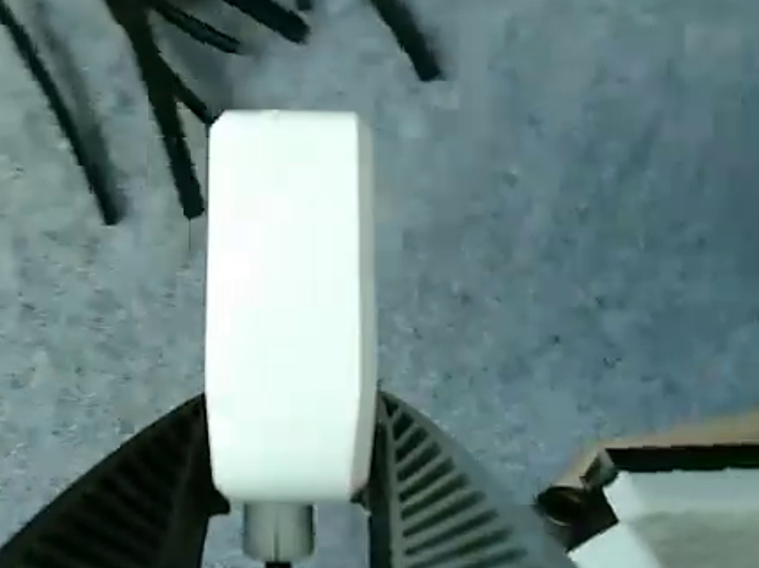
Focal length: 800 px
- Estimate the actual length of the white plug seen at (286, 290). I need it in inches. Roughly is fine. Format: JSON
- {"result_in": 2}
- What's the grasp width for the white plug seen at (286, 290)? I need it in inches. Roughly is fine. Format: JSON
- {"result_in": 1}
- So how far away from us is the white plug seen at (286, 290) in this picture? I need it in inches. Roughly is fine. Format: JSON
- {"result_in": 4}
